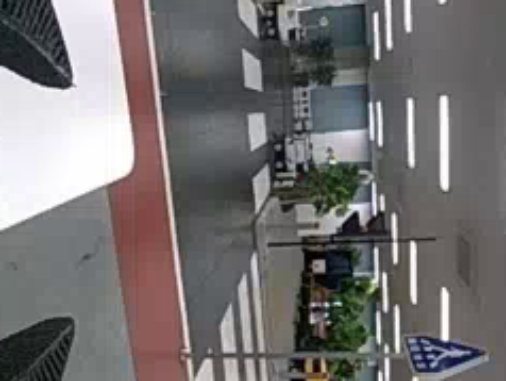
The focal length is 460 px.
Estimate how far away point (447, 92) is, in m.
6.015
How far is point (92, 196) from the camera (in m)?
2.135
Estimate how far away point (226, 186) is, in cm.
515.0
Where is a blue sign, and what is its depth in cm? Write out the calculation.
Position in the image: (441, 356)
Edges: (409, 358), (485, 358)
Size in pixels = 485 - 409 = 76 px
True size ~ 46.0 cm
Distance = focal length * true size / size in pixels = 460 * 46.0 / 76 = 278.4 cm
